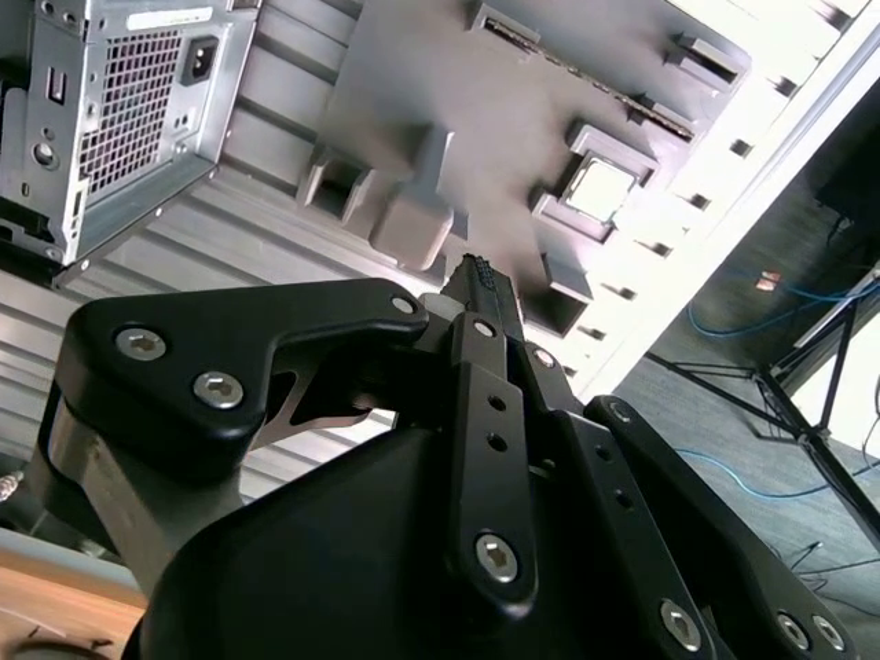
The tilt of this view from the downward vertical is 32 degrees.
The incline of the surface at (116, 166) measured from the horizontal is 89 degrees.
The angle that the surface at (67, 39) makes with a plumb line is 88 degrees.
